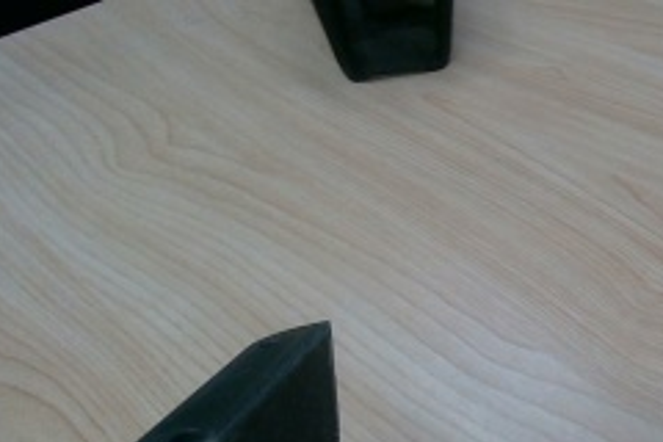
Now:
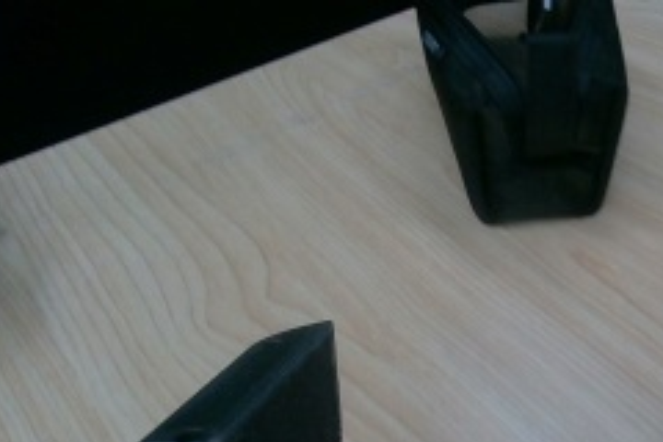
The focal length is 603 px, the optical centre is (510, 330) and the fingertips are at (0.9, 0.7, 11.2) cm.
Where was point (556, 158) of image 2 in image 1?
[398, 15]
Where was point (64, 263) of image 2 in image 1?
out of view
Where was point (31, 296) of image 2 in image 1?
out of view
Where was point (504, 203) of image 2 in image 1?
[365, 60]
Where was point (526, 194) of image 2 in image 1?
[383, 53]
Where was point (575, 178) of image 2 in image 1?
[422, 37]
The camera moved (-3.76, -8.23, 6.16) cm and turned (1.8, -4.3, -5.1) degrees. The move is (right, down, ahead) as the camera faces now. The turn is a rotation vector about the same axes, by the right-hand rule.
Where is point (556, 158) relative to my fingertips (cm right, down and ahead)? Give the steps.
In image 1: (398, 15)
Lens distortion: small
Corrected for the turn = (398, 15) rotated by (-1.8, 4.3, 5.1) degrees = (472, 35)
Shift in y = 35 - 158 = -123 px
Pixels from centre = 35 - 330 = -295 px
Depth = (focal length * move down - pixels from centre * move ahead) / shift = (603 * (-8.23) - (-295) * 6.16) / (-123) = (-4962.69 - (-1817.2)) / (-123) = -3145.49 / (-123) = 25.6 cm
Right of the camera = (x - centre x) * depth / focal length = (556 - 510) * 25.6 / 603 = 2.0 cm
Down from the camera = (y - centre y) * depth / focal length = (158 - 330) * 25.6 / 603 = -7.3 cm
Offset = (right, down, depth) - fingertips = (2.0, -7.3, 25.6) - (0.9, 0.7, 11.2) = (1.1, -8.0, 14.4) cm
Between the fingers? no
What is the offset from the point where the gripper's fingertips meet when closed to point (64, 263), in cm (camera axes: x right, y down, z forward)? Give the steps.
In image 1: out of view, so can't triangulate
Depth ~ 26.6 cm
Right of the camera ~ -19.9 cm
Down from the camera ~ -3.0 cm
Offset = (right, down, depth) - fingertips = (-19.9, -3.0, 26.6) - (0.9, 0.7, 11.2) = (-20.8, -3.7, 15.4) cm
Between the fingers? no
